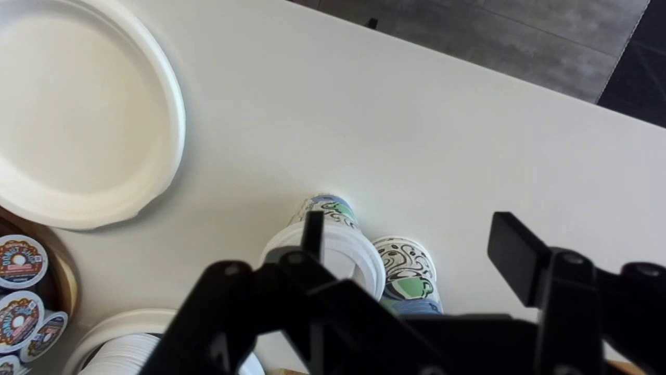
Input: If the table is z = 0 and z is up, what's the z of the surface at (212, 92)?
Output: Its height is 0.0 in.
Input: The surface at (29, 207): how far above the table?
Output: It's 0.8 in up.
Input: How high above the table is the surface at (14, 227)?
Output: It's 1.1 in up.
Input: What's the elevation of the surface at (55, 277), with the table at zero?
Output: Its height is 0.9 in.
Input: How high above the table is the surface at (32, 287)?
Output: It's 2.4 in up.
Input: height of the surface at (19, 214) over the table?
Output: It's 1.0 in up.
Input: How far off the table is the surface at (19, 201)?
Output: It's 0.8 in up.
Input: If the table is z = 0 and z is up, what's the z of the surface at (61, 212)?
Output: Its height is 0.7 in.
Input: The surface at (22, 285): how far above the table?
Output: It's 2.7 in up.
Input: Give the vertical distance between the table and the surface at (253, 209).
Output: It's 0.0 in up.
